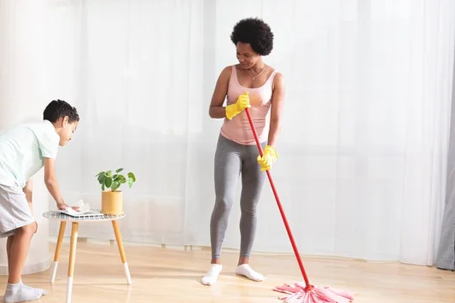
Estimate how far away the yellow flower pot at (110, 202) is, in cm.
248.6
